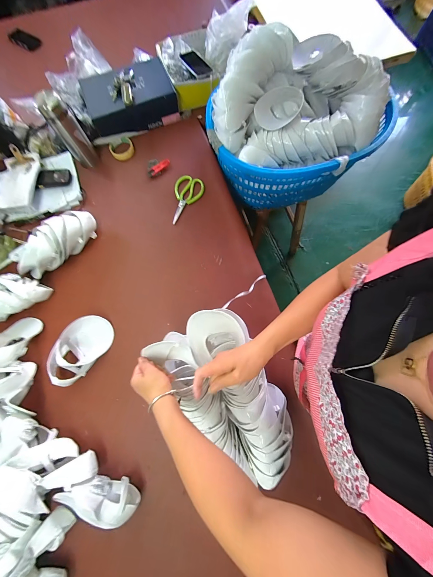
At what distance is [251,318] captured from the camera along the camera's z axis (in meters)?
0.704

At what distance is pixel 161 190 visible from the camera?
31.97 inches

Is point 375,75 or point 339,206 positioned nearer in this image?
point 375,75

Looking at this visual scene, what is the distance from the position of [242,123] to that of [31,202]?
0.748 m

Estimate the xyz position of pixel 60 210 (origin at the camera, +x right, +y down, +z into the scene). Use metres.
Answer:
(-0.554, -0.277, 0.792)

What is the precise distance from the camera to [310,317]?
41.2cm

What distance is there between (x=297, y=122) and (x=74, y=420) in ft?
3.583

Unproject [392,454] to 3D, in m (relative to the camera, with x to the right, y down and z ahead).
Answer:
(0.155, 0.146, 0.197)

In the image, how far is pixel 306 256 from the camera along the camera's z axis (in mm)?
1417

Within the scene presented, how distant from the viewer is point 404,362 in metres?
0.208

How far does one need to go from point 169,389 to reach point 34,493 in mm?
368

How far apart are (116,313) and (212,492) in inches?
21.05

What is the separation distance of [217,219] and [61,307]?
0.595 meters

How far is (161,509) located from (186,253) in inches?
27.21

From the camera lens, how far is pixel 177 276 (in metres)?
0.734

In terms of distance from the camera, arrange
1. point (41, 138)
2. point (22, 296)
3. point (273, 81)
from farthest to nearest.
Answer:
point (41, 138)
point (273, 81)
point (22, 296)

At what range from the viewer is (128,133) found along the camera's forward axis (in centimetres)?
85.5

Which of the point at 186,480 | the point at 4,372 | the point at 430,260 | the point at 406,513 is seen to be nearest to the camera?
the point at 406,513

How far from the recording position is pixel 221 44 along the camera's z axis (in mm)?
807

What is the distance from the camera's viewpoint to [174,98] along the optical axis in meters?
0.817

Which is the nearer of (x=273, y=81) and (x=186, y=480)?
(x=186, y=480)

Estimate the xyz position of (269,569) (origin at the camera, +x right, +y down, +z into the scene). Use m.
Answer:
(0.058, 0.309, 0.245)

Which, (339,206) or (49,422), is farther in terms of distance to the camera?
(339,206)
